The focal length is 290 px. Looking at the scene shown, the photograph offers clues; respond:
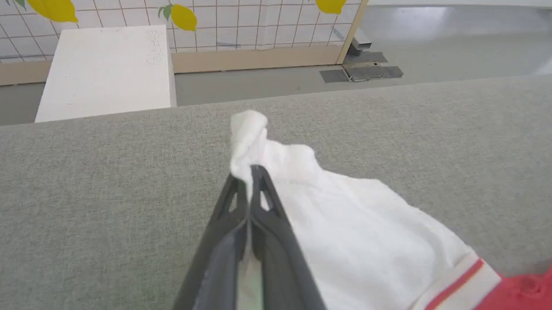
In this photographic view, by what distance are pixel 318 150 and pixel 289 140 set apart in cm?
2.1

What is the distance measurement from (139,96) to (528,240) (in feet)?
1.710

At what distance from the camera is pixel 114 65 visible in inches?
20.52

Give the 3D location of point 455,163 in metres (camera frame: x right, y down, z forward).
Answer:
(0.123, 0.006, 0.212)

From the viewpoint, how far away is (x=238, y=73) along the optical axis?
0.782 m

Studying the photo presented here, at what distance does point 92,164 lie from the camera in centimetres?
16.8

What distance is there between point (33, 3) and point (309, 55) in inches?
25.40

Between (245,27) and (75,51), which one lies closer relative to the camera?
(75,51)

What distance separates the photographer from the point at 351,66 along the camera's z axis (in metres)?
0.863

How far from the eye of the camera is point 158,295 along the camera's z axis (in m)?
0.128

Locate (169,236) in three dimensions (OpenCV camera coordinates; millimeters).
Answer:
(-57, 44, 146)

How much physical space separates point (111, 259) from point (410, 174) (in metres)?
0.187

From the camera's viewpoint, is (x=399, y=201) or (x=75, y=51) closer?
(x=399, y=201)

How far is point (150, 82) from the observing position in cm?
50.9

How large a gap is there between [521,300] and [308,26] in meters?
0.694

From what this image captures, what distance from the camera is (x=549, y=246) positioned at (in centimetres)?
18.2

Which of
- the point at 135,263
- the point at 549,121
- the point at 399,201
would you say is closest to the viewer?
the point at 135,263

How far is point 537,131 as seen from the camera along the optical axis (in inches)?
9.96

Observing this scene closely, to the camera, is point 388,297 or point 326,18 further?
point 326,18

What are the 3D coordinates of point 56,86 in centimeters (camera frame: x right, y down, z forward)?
(-40.2, -12.7, 46.9)

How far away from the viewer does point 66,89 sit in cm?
47.0

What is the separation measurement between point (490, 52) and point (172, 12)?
1057 mm

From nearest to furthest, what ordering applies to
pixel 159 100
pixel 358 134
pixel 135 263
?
pixel 135 263 → pixel 358 134 → pixel 159 100
